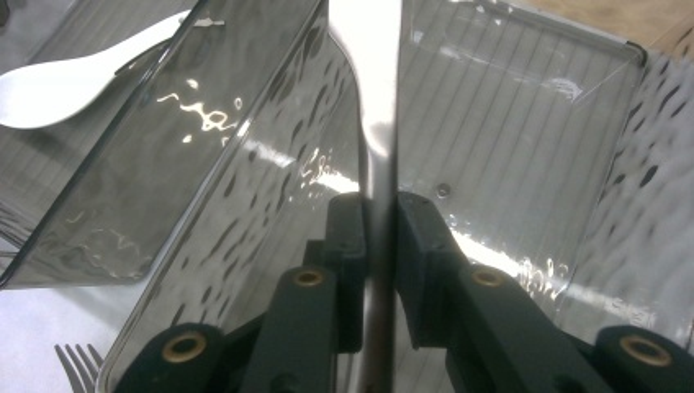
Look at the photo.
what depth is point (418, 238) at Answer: It's about 75 mm away.
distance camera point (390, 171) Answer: Depth: 86 mm.
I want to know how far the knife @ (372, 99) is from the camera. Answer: 86 mm, roughly.
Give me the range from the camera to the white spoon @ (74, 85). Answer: The depth is 206 mm.
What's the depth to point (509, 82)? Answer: Around 205 mm.
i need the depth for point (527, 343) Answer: 51 mm or so.
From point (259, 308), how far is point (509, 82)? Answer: About 188 mm apart.
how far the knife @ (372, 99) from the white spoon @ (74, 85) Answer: Best guess: 208 mm.
